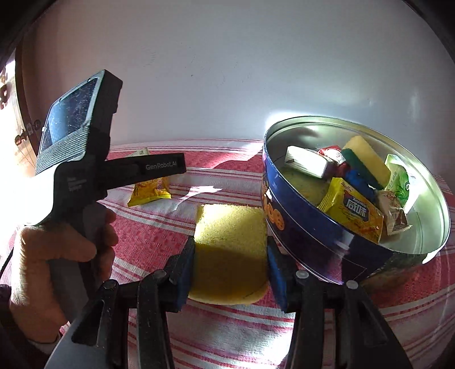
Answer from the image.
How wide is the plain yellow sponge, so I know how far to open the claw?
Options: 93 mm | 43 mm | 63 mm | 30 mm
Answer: 43 mm
